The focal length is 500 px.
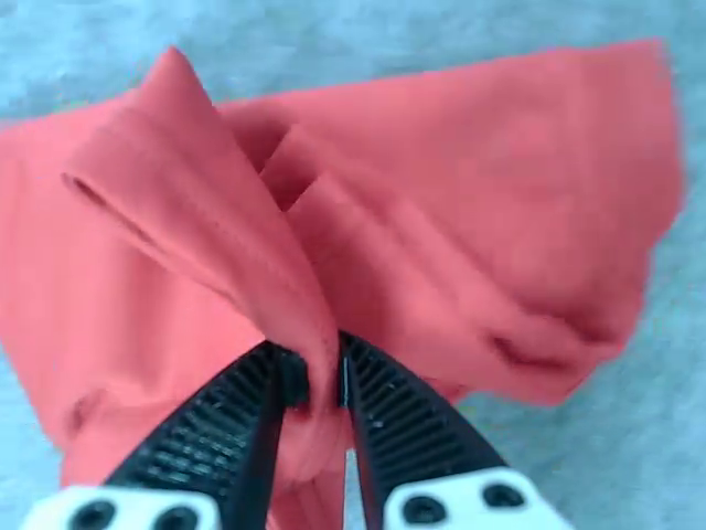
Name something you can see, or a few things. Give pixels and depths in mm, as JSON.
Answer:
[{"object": "red shirt", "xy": [463, 221], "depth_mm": 150}]

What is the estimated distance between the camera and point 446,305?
0.15 meters

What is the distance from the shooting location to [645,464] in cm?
20.1

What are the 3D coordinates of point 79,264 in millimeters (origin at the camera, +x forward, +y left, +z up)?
(155, 80, -1)

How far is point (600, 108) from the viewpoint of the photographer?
14.7 cm

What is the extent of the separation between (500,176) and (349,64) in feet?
0.18

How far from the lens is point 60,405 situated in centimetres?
16.7

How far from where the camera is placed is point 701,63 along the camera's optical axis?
0.14 m

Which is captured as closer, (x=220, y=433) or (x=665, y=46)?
(x=220, y=433)

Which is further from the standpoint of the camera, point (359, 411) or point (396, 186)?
point (396, 186)

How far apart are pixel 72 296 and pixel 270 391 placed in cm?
8.8

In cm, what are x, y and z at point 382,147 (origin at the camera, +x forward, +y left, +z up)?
(14.5, -1.2, 3.3)

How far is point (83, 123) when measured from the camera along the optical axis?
147mm

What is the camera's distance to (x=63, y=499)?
0.07 m

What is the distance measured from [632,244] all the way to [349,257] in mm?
92

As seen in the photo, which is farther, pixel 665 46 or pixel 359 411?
pixel 665 46

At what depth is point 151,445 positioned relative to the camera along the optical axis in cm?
8.7

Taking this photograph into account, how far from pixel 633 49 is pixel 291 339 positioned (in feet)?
0.41
